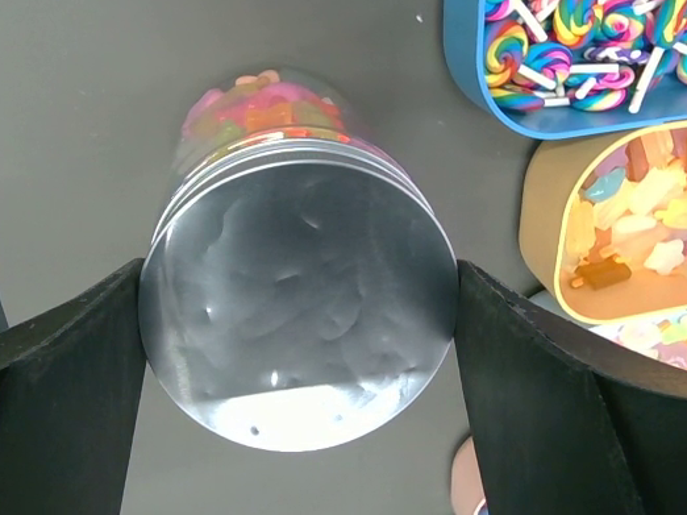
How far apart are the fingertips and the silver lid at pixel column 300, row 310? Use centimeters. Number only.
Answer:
2.4
